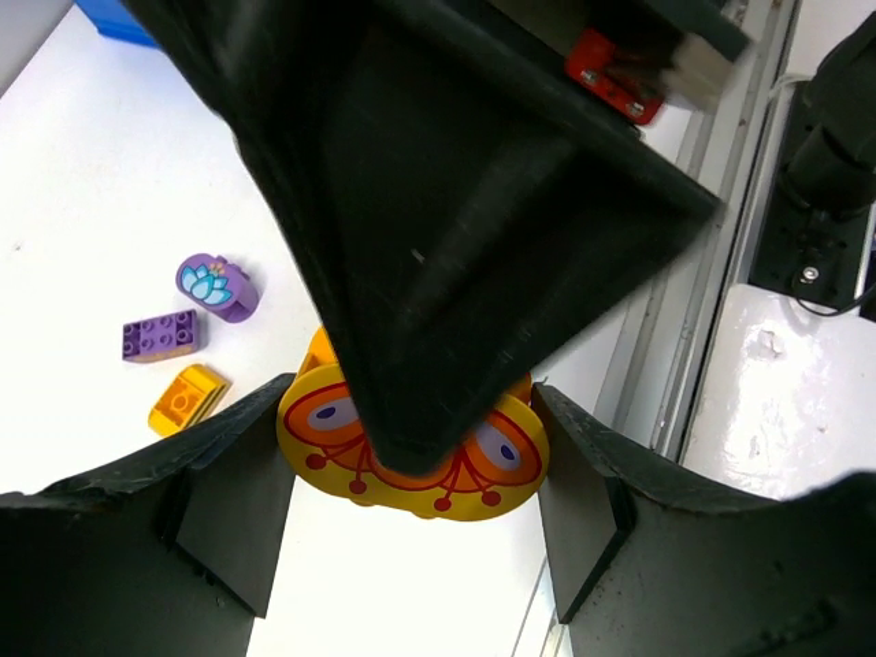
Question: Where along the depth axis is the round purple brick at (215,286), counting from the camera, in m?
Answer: About 0.430 m

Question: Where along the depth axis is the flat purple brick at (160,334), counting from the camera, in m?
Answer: About 0.436 m

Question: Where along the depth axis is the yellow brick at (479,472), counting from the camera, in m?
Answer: About 0.124 m

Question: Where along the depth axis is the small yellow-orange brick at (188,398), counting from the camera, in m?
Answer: About 0.413 m

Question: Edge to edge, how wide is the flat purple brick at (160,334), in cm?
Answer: About 3.5 cm

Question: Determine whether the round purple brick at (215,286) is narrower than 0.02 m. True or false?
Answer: False

